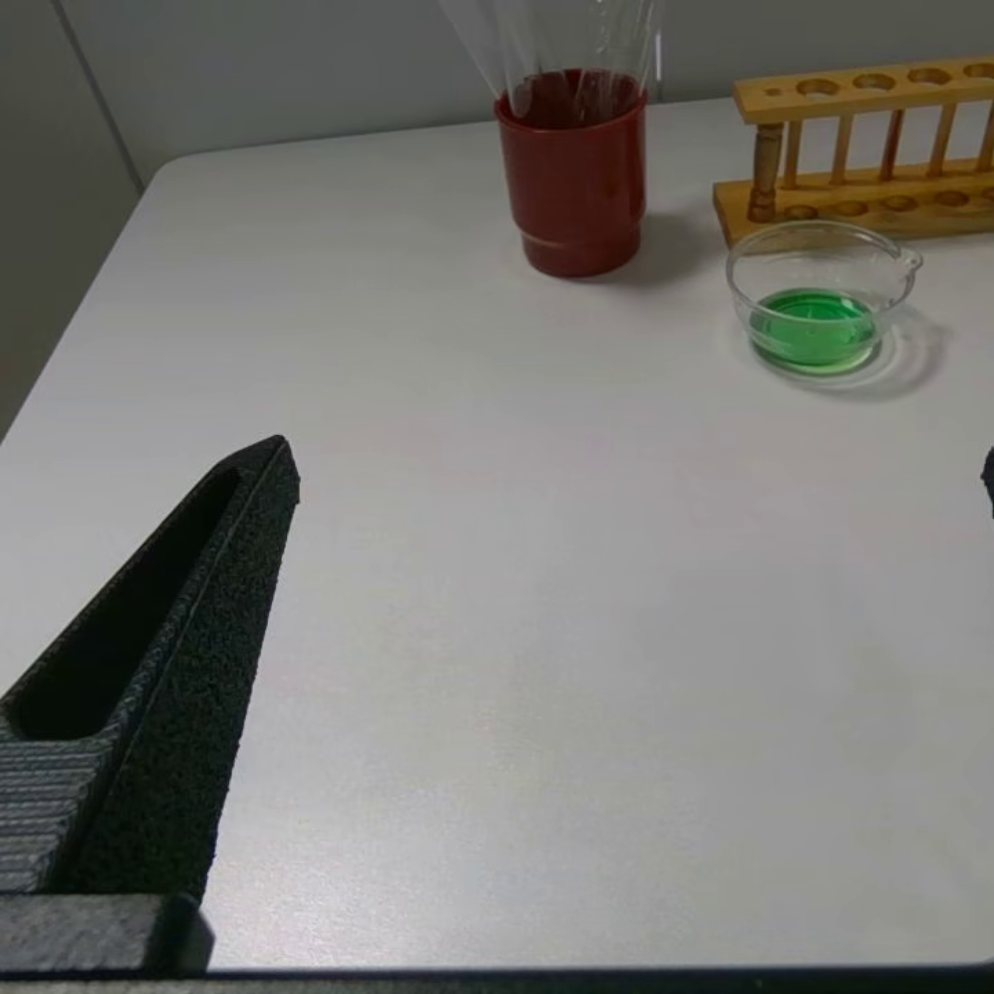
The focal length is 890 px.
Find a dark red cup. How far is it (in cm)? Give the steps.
Pixel: (576, 160)
Endpoints: (565, 70), (597, 272)
Size in the image = √((597 − 565)² + (272 − 70)²) = 205 px
Actual size ≈ 10.7 cm
Distance from the camera = focal length × actual size ÷ size in the image = 890 × 10.7 ÷ 205 = 46.5 cm
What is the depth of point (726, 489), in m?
0.382
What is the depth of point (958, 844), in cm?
27.2
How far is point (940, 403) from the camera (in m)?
0.407
